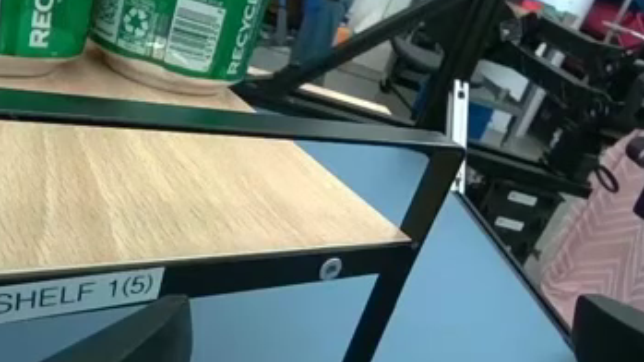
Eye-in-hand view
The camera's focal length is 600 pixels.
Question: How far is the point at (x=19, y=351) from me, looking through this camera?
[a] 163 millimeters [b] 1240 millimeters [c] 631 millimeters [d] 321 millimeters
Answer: d

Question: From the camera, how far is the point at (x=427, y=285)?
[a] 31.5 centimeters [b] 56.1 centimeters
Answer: b

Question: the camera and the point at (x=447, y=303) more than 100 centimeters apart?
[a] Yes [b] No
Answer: b

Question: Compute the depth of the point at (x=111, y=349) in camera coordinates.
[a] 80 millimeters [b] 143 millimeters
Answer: a

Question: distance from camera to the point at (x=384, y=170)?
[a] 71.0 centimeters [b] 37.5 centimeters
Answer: a

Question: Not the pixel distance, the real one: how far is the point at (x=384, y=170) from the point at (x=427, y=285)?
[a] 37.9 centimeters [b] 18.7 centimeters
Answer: b

